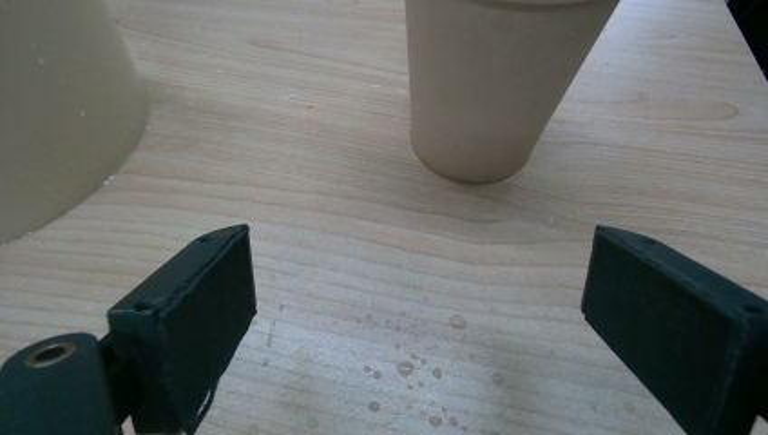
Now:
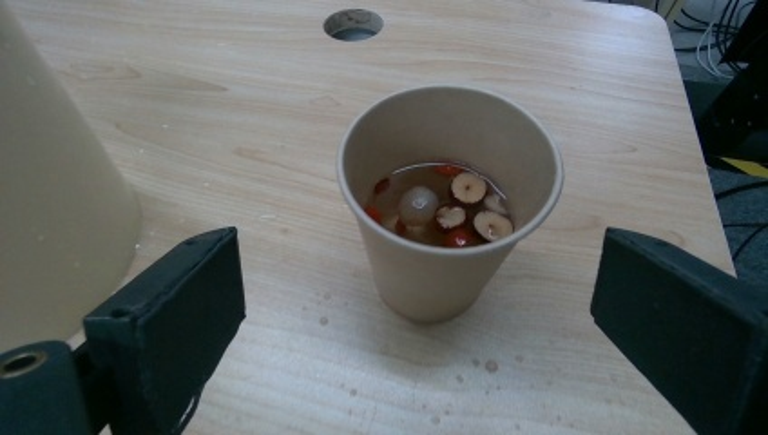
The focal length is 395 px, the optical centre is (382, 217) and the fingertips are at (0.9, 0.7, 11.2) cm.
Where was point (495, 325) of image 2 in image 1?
[550, 185]
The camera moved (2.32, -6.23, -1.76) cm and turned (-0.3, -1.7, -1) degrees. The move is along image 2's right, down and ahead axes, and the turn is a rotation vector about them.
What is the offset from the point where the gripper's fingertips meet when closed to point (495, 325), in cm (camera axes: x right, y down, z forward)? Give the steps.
Same point in image 1: (550, 185)
Lens distortion: small
Without the rotation = (550, 185) rotated by (0.3, 1.7, 1) degrees = (565, 186)
Parallax in y = 186 - 325 = -139 px
Pixels from centre = 186 - 217 = -31 px
Depth = (focal length · move down - pixels from centre · move ahead) / parallax = (395 · (-6.23) - (-31) · (-1.76)) / (-139) = (-2460.85 - 54.56) / (-139) = -2515.41 / (-139) = 18.1 cm
Right of the camera = (x - centre x) · depth / focal length = (495 - 382) · 18.1 / 395 = 5.2 cm
Down from the camera = (y - centre y) · depth / focal length = (325 - 217) · 18.1 / 395 = 4.9 cm
From the fingertips = (right, down, depth) - fingertips = (5.2, 4.9, 18.1) - (0.9, 0.7, 11.2) = (4.3, 4.2, 6.9) cm
Between the fingers? no
